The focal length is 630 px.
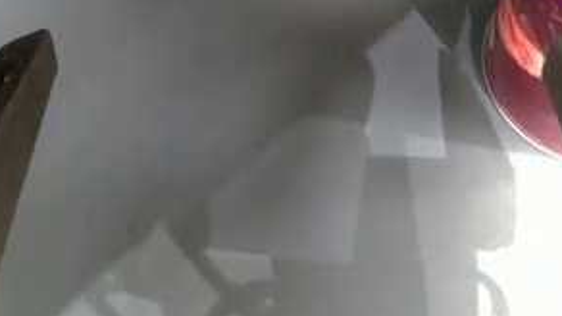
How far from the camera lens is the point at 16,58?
10.9 cm

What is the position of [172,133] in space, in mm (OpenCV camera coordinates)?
(-38, -9, 220)

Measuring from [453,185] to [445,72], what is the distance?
0.120ft

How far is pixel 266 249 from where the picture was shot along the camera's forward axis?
0.206 metres

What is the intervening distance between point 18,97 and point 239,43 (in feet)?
0.404

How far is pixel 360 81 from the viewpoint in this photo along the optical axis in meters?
0.208

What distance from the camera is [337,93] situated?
20.9 cm

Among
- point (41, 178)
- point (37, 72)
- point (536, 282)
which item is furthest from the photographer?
point (41, 178)

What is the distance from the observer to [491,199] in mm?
194

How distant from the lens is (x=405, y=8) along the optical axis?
209 millimetres

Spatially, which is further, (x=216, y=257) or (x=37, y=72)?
(x=216, y=257)

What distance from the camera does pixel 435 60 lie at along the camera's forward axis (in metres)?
0.204

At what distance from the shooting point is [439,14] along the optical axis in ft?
0.675

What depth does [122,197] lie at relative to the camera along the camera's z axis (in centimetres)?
22.0

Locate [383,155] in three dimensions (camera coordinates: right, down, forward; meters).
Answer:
(0.033, -0.001, 0.203)

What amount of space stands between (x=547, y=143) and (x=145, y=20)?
0.144 metres

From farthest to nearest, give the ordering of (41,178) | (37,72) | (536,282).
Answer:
(41,178) > (536,282) > (37,72)

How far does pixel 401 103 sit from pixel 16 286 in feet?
0.487

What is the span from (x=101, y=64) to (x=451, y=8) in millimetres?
127

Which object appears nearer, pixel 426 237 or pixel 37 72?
pixel 37 72

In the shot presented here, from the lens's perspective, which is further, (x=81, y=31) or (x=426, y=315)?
(x=81, y=31)

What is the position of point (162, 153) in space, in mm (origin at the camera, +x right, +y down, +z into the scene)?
(-42, -2, 219)

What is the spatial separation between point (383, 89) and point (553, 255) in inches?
2.75
